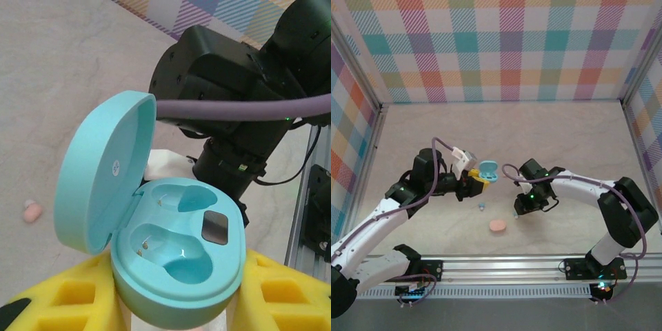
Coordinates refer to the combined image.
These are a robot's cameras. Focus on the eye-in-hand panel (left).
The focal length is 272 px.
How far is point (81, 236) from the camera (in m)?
0.064
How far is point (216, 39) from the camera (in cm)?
18.2
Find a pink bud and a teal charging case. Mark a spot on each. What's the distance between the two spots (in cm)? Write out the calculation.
Pink bud: at (31, 212), depth ≈ 30.1 cm
Teal charging case: at (179, 251), depth ≈ 8.2 cm
Difference in the image plane ≈ 16.5 cm
Depth difference = 30.1 − 8.2 = 21.9 cm
Distance = √(difference in the image plane² + depth difference²) = √(16.5² + 21.9²) = 27.4 cm
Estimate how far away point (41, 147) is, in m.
0.367
